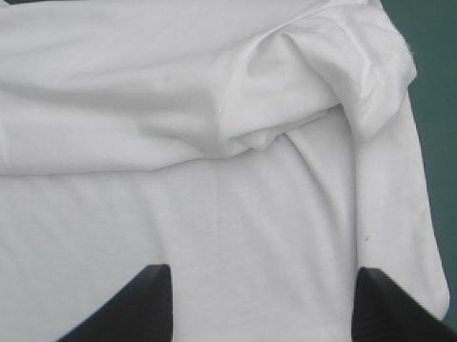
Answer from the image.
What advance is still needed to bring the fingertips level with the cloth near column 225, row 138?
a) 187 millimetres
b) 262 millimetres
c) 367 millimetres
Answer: a) 187 millimetres
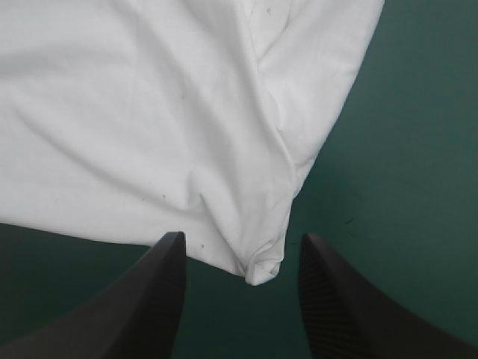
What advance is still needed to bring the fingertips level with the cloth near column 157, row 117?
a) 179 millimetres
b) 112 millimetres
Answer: a) 179 millimetres
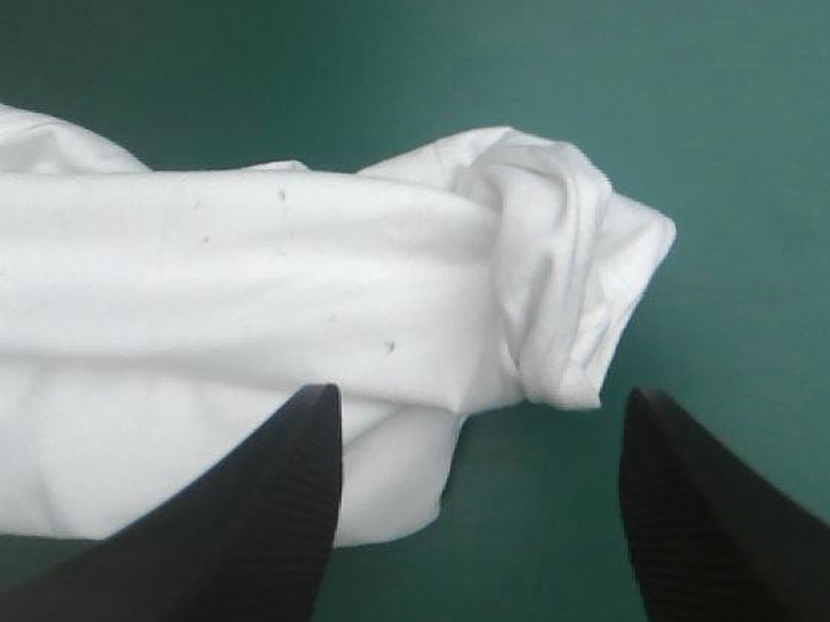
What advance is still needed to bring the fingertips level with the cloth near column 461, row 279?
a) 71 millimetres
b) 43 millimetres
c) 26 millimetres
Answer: a) 71 millimetres
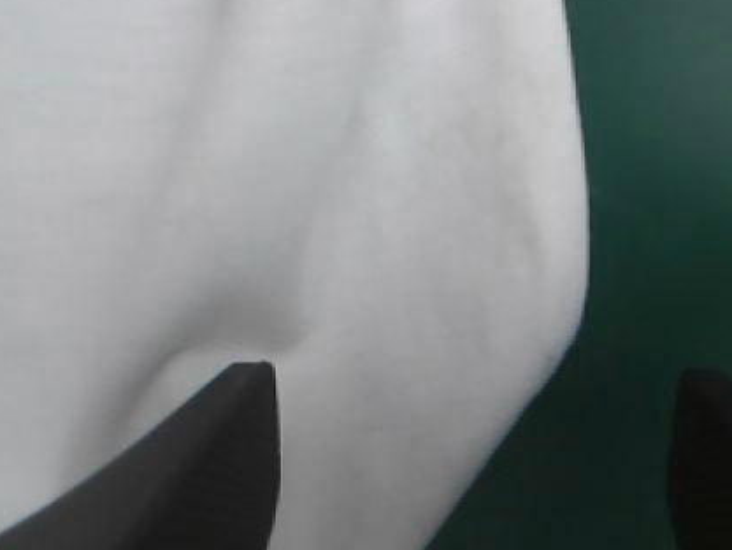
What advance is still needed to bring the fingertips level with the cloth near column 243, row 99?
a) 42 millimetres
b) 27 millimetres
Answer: b) 27 millimetres
